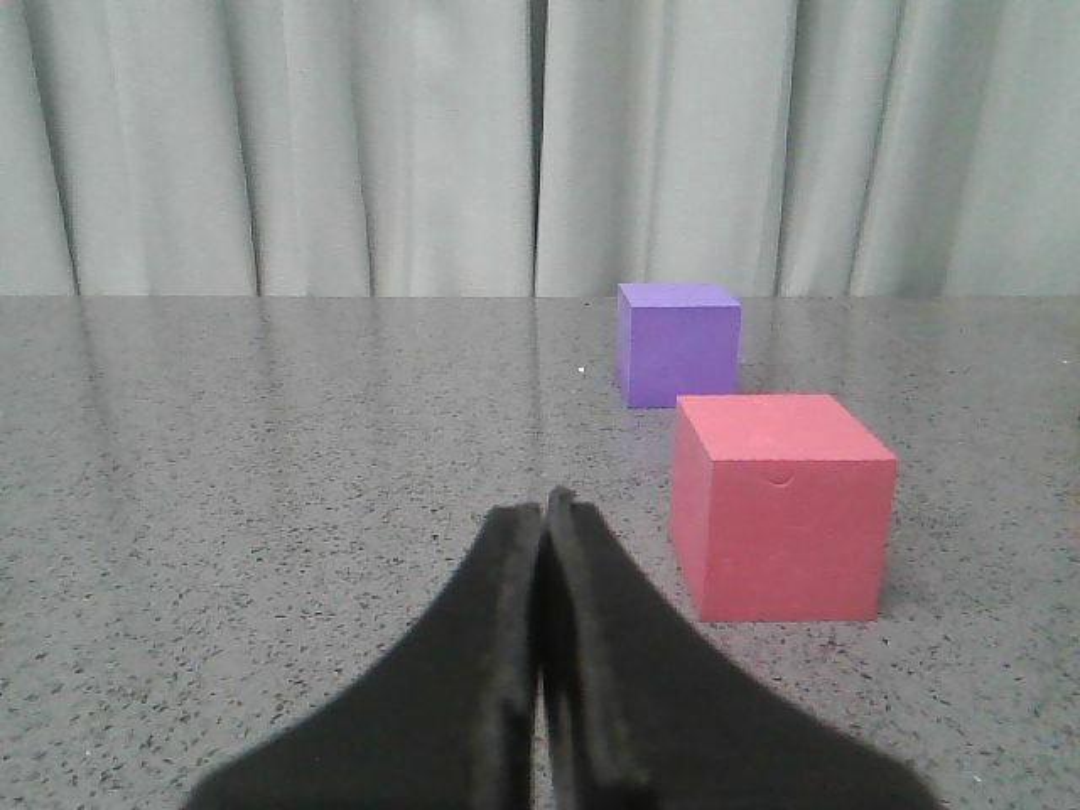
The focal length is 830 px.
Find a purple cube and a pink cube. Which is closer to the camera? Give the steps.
Purple cube: pixel (675, 343), depth ≈ 46.3 cm
Pink cube: pixel (780, 503), depth ≈ 27.4 cm
Depths: 27.4 < 46.3
Closer: pink cube
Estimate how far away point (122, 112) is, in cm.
63.8
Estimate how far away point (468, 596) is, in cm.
8.6
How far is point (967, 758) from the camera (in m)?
0.232
